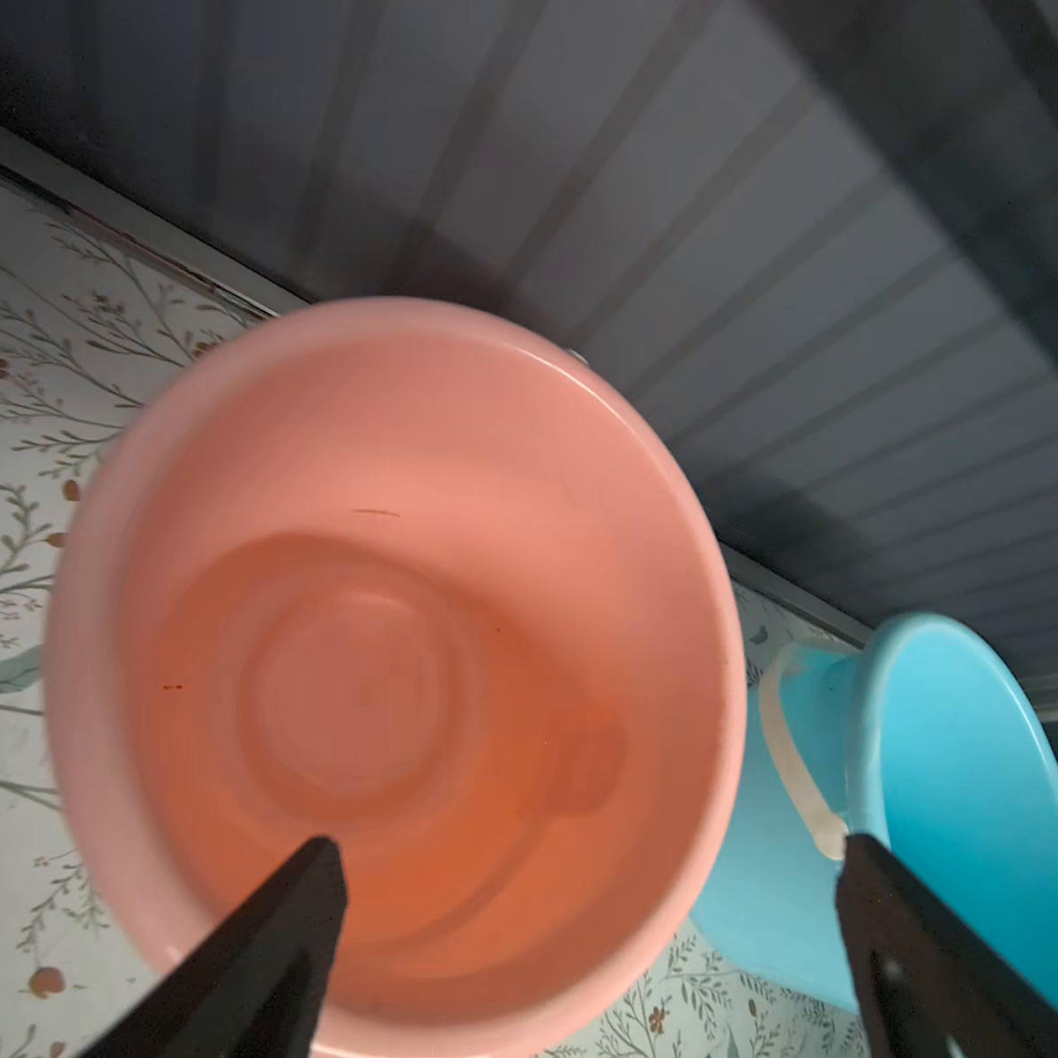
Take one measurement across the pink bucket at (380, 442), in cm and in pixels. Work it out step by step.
Real size: about 20.1 cm
Edge pixels: (44, 678), (745, 678)
Size in the image = 745 - 44 = 701 px
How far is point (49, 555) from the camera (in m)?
0.269
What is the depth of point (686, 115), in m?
0.266
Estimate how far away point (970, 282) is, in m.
0.306
